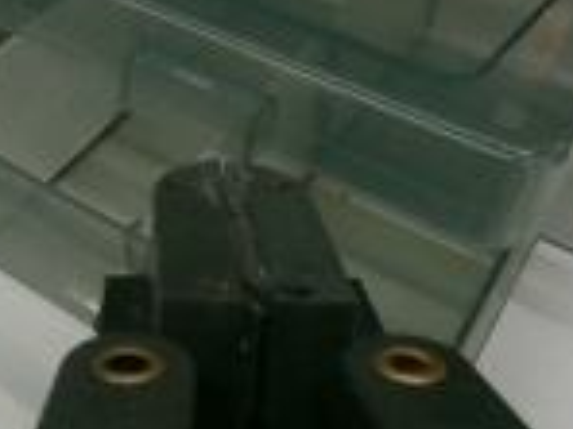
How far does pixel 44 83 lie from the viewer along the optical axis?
0.562ft

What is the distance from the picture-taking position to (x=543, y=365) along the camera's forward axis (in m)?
0.173

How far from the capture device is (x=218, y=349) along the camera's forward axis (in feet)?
0.253

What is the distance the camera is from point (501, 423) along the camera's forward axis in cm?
6.7

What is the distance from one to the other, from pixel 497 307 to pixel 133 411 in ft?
0.209

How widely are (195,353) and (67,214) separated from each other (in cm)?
5.8

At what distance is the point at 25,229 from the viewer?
5.93 inches

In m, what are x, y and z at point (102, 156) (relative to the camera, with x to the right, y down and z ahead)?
(-0.044, -0.014, 0.196)

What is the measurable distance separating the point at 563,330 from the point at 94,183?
0.103 metres

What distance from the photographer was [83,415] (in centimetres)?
6.2

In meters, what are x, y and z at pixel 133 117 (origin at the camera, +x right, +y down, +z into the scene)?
(-0.038, -0.024, 0.206)

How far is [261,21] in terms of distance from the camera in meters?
0.103

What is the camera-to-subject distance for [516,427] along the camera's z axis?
2.65 inches

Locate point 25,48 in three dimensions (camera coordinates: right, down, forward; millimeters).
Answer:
(-52, -33, 160)

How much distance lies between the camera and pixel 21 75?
0.163m
